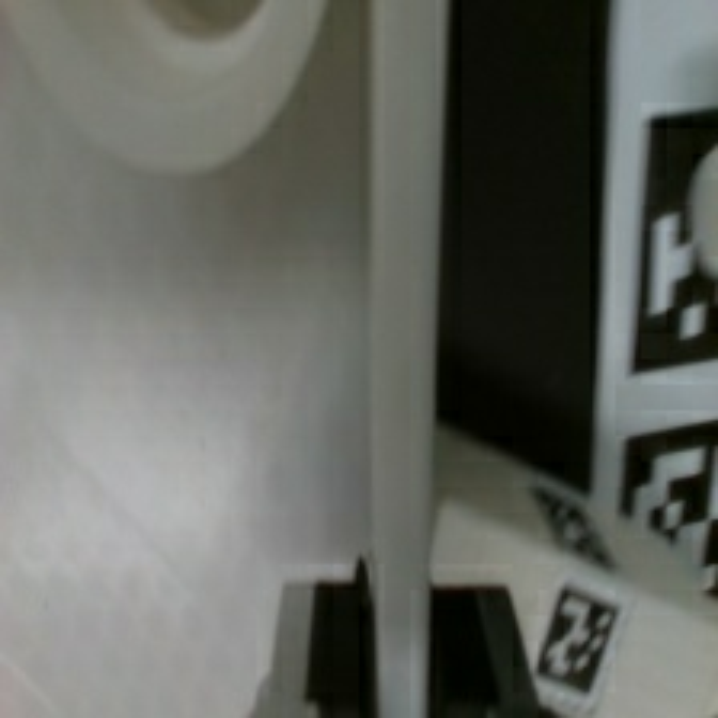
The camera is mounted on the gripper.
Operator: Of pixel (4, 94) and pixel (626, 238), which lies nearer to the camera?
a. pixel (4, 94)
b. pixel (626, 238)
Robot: a
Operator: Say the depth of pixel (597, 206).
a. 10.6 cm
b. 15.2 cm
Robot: b
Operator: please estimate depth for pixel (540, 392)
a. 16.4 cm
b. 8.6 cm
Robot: a
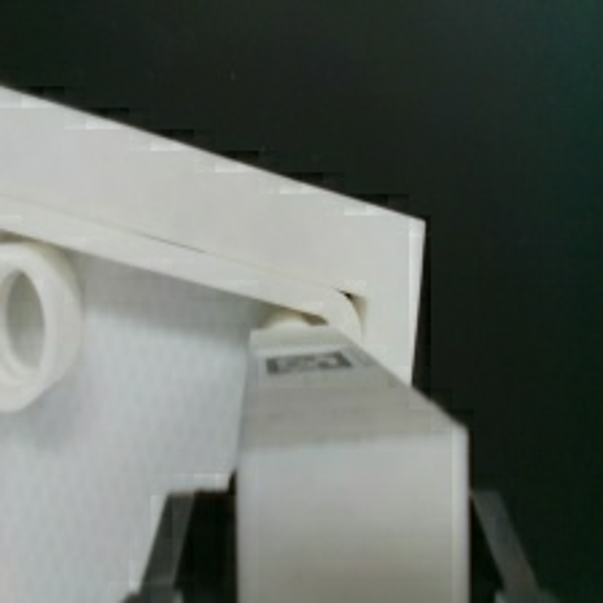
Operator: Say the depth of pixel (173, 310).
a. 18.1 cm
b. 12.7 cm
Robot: a
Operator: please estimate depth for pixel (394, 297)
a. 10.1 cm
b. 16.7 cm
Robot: b
